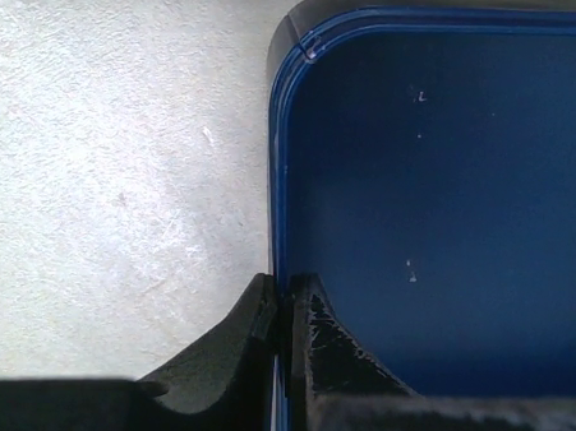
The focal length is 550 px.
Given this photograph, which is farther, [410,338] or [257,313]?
[410,338]

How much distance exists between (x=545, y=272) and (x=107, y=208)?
0.505 feet

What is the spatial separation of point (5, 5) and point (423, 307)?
16.2cm

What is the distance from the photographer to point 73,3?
0.498ft

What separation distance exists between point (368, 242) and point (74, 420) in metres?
0.157

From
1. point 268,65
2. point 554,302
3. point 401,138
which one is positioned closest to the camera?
point 268,65

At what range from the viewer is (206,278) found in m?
0.193

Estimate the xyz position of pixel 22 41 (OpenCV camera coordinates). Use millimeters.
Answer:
(-74, -49, 156)

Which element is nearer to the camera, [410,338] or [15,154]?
[15,154]

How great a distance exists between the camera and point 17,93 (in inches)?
6.38

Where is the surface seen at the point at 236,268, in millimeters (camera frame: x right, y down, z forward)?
(-17, 18, 192)

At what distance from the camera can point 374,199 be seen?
179 millimetres

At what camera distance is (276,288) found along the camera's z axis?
0.129 metres

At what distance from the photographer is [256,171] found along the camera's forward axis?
0.578 feet

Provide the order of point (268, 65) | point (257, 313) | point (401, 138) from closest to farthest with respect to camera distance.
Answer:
1. point (257, 313)
2. point (268, 65)
3. point (401, 138)

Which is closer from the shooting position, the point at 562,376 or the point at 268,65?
the point at 268,65

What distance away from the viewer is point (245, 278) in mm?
194

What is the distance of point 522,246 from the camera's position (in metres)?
0.190

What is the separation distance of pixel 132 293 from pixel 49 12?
94mm

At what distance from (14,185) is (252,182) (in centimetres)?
7.3

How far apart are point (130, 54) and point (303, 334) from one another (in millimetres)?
102

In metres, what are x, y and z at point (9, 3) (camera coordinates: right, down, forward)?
(-0.076, -0.058, 0.151)

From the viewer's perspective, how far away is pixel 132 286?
0.193 m
